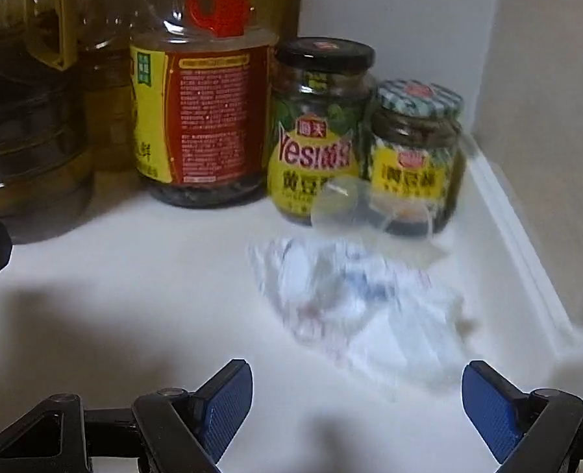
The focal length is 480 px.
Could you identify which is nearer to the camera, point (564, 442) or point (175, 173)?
point (564, 442)

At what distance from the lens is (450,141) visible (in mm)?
306

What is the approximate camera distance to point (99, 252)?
31.3cm

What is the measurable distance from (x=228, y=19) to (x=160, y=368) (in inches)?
8.45

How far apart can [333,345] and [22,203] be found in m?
0.232

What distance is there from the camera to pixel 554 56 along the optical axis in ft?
0.705

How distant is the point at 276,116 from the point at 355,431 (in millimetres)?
207

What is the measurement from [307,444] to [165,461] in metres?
0.142

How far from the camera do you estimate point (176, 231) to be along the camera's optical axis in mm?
337

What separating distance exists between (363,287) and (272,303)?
6.2cm

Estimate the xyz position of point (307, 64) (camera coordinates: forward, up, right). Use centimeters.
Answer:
(28.7, 10.6, 0.8)

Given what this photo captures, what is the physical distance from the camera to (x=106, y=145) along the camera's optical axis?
1.222 ft

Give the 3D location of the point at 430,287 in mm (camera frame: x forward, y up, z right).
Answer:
(230, -25, 68)

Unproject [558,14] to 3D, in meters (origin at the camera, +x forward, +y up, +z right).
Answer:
(0.209, 0.119, 0.136)

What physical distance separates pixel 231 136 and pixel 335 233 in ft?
0.328

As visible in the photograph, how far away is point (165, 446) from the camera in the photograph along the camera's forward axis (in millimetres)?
74

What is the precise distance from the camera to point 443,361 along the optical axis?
8.11 inches

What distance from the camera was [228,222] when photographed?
351 mm

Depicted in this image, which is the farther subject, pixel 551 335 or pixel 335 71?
pixel 335 71

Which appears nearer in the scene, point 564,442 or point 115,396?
point 564,442

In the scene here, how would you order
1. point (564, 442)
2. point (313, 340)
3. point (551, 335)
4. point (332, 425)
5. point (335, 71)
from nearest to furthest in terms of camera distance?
point (564, 442) → point (551, 335) → point (332, 425) → point (313, 340) → point (335, 71)

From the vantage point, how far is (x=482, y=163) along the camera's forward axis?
0.322 meters

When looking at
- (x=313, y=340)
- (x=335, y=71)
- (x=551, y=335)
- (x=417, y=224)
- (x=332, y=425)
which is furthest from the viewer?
(x=417, y=224)
